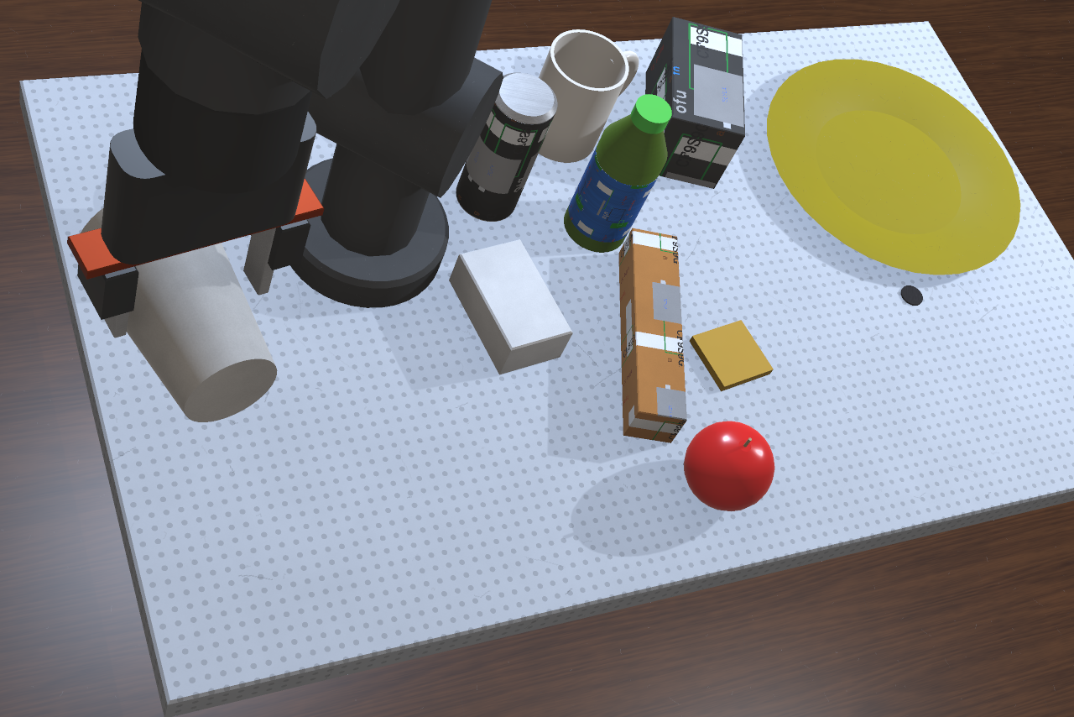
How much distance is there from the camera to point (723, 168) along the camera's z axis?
4.411 ft

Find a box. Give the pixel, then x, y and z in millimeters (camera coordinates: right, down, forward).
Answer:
(699,99), at (143, -228, 1317)

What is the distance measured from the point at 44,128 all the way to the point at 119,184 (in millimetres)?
586

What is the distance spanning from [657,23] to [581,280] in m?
1.686

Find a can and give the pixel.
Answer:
(507, 148)

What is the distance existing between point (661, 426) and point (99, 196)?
477 mm

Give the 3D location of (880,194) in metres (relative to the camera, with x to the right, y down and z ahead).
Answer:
(0.326, -0.156, 1.421)

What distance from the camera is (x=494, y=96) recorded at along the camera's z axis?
43.40 inches

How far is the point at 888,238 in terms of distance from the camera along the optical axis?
4.544 ft

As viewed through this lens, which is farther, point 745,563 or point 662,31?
point 662,31

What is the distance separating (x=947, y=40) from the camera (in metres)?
3.062

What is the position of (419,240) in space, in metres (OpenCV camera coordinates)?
(-0.094, -0.094, 1.197)

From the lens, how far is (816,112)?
1.453m

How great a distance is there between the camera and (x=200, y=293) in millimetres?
754

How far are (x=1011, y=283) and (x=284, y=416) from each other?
708 millimetres

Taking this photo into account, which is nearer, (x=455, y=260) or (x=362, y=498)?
(x=362, y=498)

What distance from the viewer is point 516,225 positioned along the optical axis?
4.200 ft

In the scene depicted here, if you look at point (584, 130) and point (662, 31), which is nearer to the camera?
point (584, 130)

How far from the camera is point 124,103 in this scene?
1.234m
